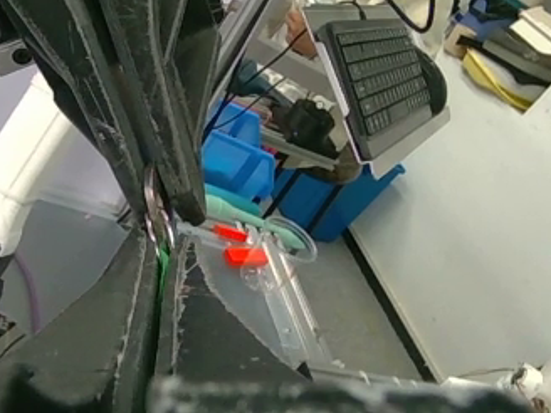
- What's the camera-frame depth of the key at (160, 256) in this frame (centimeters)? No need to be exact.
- 13 cm
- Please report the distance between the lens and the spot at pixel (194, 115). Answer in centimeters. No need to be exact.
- 18 cm
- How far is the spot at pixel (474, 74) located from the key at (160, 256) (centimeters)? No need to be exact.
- 272 cm
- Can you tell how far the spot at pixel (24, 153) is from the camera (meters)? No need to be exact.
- 0.52 m
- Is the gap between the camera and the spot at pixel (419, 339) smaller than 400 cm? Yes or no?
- yes
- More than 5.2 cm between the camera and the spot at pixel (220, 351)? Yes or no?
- yes
